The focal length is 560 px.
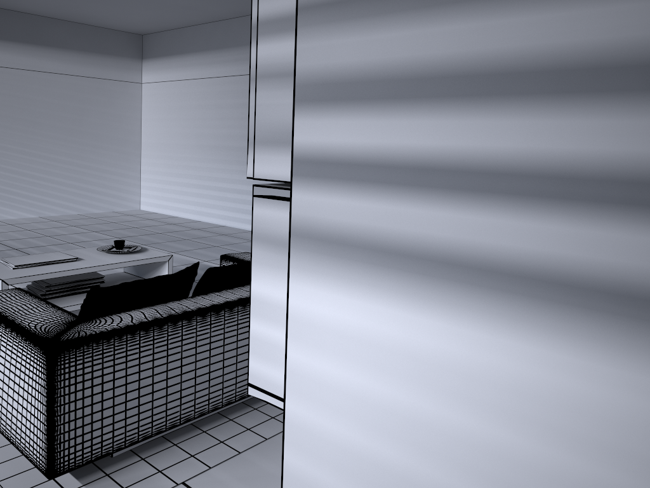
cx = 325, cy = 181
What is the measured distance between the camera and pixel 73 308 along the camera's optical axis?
372 cm

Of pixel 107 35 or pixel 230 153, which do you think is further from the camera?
pixel 107 35

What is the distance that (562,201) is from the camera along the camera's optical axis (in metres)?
0.51

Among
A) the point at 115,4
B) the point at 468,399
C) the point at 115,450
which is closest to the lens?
the point at 468,399

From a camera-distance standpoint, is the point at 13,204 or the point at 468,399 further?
the point at 13,204

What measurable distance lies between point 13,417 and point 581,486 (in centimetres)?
225

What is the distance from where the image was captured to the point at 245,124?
26.3 feet

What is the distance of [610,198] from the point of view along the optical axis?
486 mm

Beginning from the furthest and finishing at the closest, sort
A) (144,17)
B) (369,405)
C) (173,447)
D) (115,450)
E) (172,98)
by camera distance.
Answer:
(172,98) → (144,17) → (173,447) → (115,450) → (369,405)

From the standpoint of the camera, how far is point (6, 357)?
7.13 feet

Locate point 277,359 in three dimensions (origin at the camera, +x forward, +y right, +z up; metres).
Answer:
(1.03, -0.09, -0.33)

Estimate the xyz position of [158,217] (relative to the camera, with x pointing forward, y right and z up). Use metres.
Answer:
(9.03, -2.69, -0.58)

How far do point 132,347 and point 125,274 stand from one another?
2607 mm

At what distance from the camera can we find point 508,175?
0.55 meters

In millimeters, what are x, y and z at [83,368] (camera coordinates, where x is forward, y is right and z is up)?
(2006, -866, -670)

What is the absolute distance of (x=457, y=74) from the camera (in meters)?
0.58

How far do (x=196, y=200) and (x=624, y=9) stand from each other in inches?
342

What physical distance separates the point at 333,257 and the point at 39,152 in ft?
29.6

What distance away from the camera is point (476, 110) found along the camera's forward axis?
0.57 meters

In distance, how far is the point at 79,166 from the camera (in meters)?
9.05

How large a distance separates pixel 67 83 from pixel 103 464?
7.84 metres

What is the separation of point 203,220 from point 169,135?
1.61m

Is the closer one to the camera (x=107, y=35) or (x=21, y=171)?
(x=21, y=171)
